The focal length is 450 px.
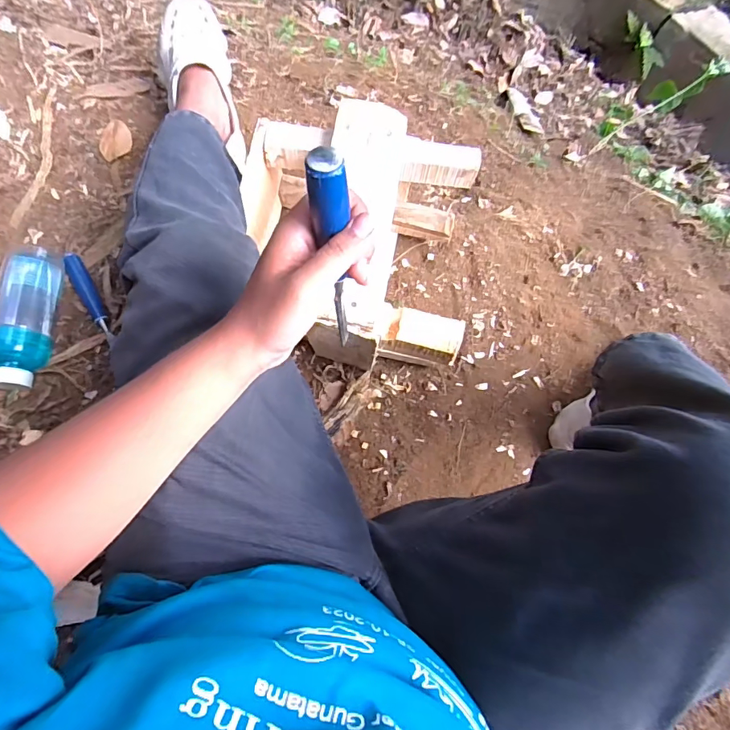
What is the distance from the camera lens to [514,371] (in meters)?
0.72

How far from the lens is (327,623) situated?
29.1cm

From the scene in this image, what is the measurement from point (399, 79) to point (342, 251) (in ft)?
4.34

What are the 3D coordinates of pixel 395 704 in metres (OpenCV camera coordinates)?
(0.017, 0.192, 0.255)

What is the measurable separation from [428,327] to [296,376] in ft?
0.52

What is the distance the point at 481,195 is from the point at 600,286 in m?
0.28

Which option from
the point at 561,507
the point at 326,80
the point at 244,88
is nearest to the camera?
the point at 561,507

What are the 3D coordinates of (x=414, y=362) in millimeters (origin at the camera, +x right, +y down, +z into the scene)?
(77, -4, 701)

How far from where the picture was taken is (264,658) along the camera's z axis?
0.25m

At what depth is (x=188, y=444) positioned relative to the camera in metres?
0.32

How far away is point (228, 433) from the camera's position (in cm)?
39.4

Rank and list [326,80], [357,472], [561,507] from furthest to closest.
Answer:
[326,80] > [357,472] > [561,507]

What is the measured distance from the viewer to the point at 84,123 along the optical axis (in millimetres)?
783

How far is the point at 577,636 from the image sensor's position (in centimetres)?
27.3

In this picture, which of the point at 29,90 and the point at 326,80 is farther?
the point at 326,80

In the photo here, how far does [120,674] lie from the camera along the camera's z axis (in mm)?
211

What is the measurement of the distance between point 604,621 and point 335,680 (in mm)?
159

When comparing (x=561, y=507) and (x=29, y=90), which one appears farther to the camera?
(x=29, y=90)

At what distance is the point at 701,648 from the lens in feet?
0.80

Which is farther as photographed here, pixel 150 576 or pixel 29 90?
pixel 29 90

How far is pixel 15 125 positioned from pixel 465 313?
0.83m

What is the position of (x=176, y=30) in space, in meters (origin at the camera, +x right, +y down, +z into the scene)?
(-0.306, -0.543, 0.731)

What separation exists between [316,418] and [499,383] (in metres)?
0.34
